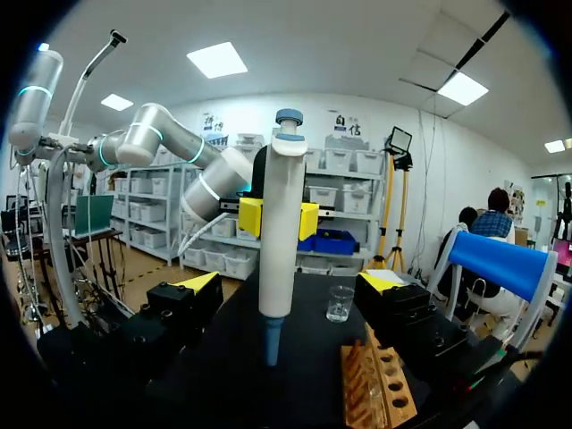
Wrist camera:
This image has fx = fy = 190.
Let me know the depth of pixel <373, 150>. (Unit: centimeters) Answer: Maybe 225.7 cm.
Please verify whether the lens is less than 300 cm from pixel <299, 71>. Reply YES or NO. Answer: YES
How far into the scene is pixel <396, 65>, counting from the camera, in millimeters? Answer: 1374 mm.
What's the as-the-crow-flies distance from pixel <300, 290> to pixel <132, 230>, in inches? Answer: 128.0 in or so.
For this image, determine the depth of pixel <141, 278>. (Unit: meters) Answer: The depth is 1.623 m.
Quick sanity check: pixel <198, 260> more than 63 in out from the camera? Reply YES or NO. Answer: YES
